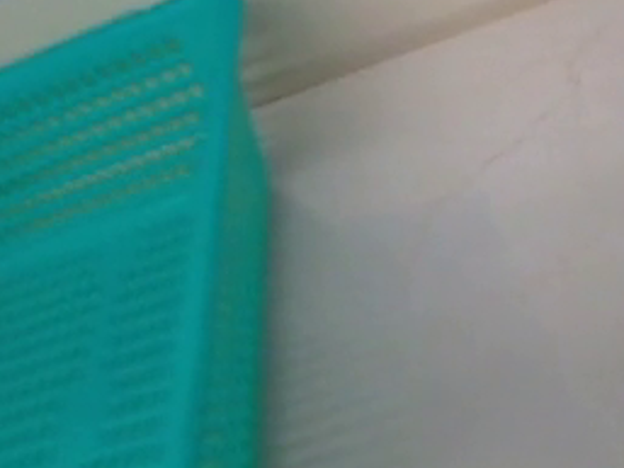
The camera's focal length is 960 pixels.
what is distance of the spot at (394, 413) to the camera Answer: Roughly 394 mm.
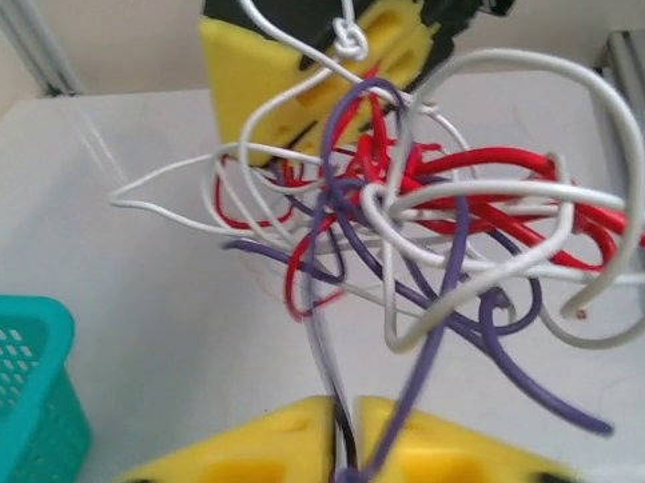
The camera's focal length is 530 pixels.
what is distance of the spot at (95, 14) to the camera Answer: Roughly 676 mm.
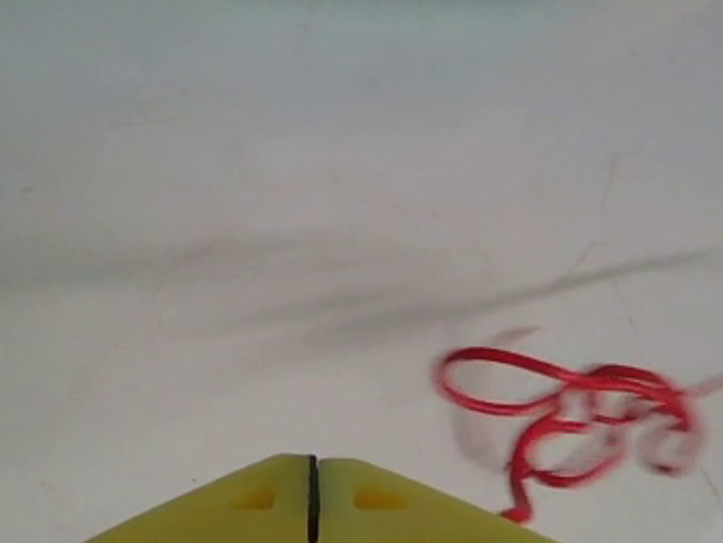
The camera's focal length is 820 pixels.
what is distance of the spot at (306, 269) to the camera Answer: Roughly 267 mm.
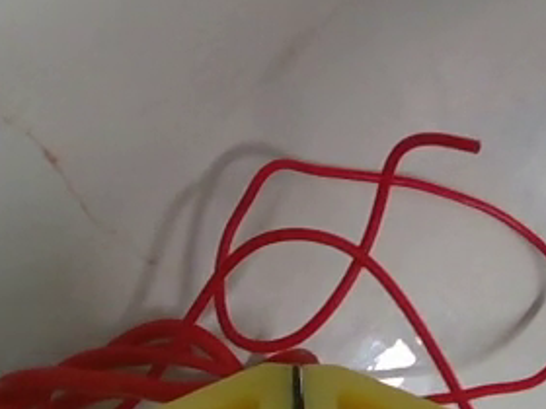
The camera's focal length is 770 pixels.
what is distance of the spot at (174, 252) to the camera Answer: Roughly 130 mm.
